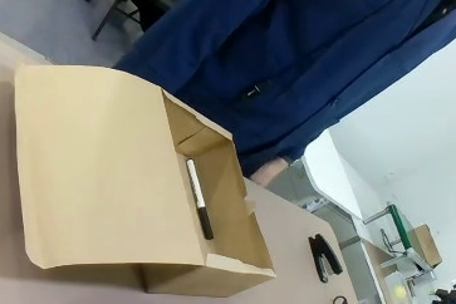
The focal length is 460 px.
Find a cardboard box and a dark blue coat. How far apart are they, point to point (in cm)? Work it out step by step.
Cardboard box: pixel (107, 142), depth ≈ 44.4 cm
Dark blue coat: pixel (294, 32), depth ≈ 74.8 cm
Offset across the image ≈ 31.0 cm
Depth offset = 74.8 − 44.4 = 30.4 cm
Distance = √(offset across the image² + depth offset²) = √(31.0² + 30.4²) = 43.4 cm
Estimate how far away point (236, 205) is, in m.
0.69
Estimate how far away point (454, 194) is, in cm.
352.0
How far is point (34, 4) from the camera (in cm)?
161.7
